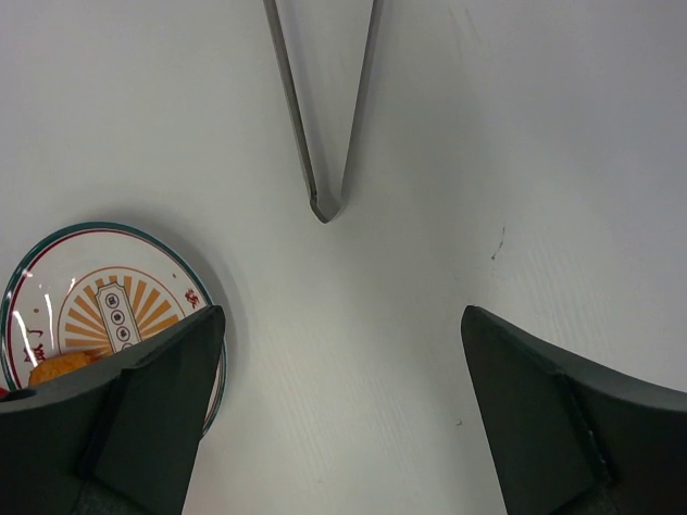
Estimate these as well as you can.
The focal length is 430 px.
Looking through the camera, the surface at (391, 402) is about 310 millimetres away.
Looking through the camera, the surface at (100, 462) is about 76 millimetres away.
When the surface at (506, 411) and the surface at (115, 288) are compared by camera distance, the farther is the surface at (115, 288).
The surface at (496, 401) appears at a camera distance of 117 millimetres.
